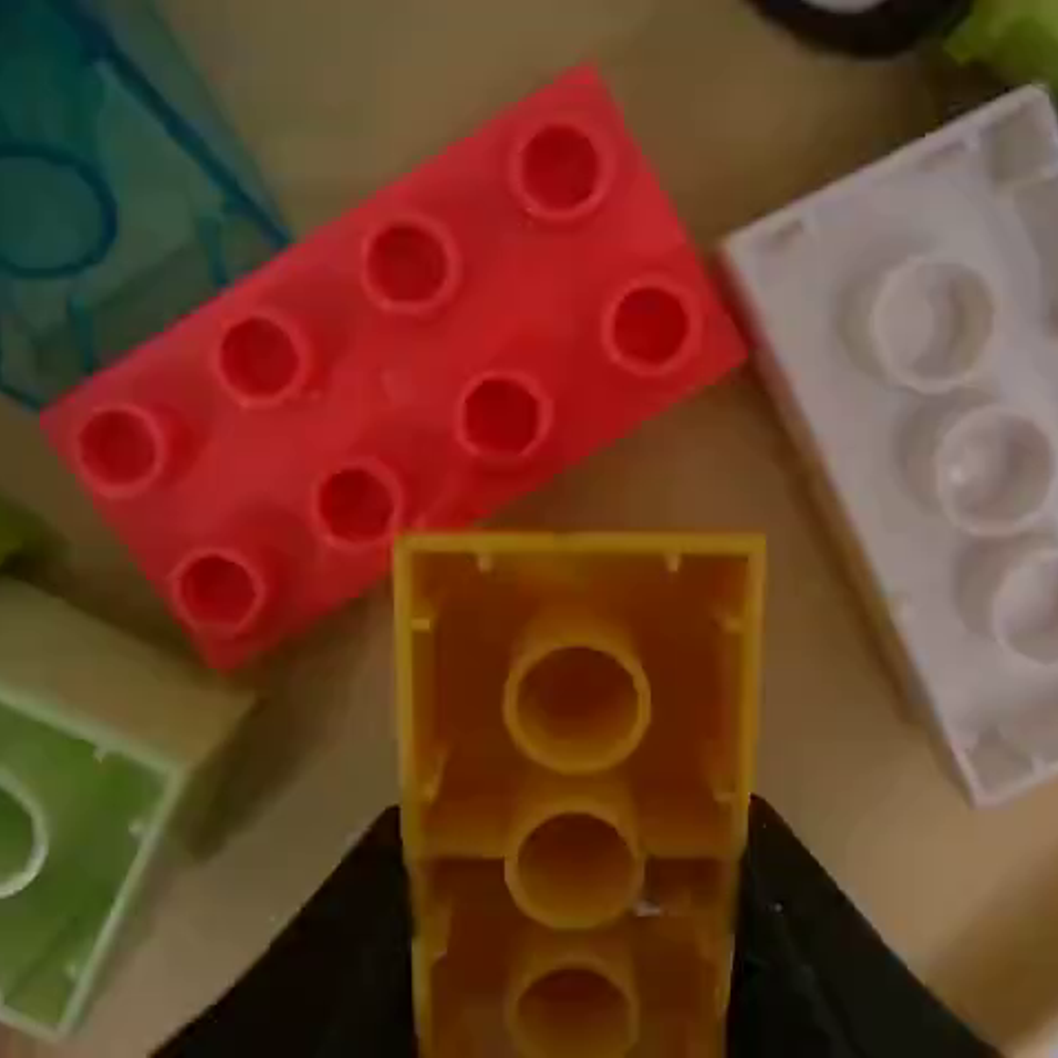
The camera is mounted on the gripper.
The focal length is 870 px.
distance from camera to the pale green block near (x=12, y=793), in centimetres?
About 7.7 centimetres from the camera.
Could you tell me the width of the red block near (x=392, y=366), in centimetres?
Somewhere near 3.1 centimetres.
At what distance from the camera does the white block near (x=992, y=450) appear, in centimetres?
Somewhere near 8.4 centimetres.
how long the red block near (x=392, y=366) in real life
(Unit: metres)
Roughly 0.062 metres.
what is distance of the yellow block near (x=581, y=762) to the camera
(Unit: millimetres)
The yellow block near (x=581, y=762) sits about 79 millimetres away.
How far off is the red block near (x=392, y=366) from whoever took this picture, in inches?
3.3 inches.
